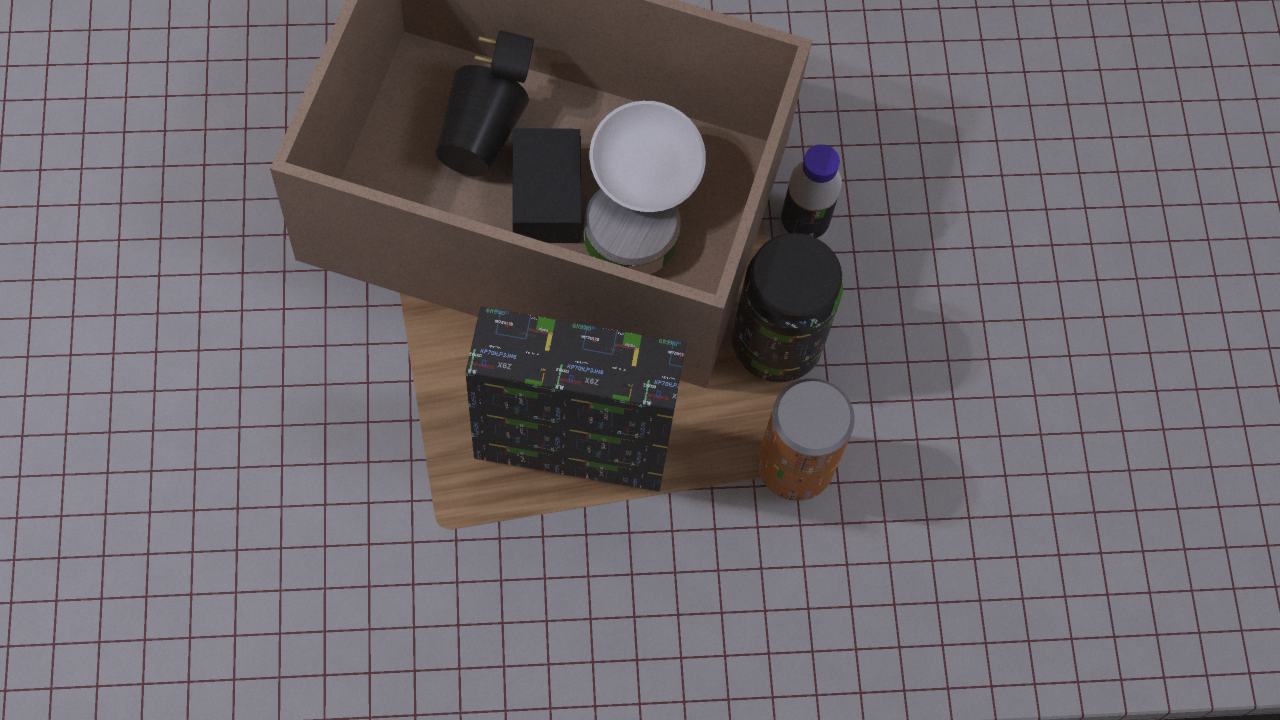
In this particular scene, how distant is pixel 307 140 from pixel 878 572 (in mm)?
595

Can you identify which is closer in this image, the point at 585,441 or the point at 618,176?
the point at 585,441

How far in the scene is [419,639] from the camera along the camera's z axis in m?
1.546

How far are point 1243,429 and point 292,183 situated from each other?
0.842 metres

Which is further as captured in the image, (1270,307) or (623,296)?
(1270,307)

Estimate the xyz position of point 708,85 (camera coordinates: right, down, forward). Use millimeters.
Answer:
(61, -244, 1681)

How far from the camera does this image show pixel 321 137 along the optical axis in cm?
159.7

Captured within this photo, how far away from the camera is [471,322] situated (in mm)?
1656

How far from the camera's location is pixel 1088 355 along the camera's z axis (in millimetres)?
1672

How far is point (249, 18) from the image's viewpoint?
1.763m

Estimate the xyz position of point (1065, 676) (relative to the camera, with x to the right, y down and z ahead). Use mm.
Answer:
(351, 261, 1560)

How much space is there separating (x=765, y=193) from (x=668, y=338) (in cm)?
15.2

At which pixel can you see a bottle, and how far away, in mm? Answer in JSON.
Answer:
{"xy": [812, 193], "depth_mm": 1613}

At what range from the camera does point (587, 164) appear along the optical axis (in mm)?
1717

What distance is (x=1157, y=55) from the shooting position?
1.795 meters

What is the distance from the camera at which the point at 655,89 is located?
1.715 meters

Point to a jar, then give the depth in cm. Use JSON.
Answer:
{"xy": [787, 307], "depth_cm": 151.8}

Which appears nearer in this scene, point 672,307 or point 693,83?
point 672,307

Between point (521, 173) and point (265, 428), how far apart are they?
1.029 ft
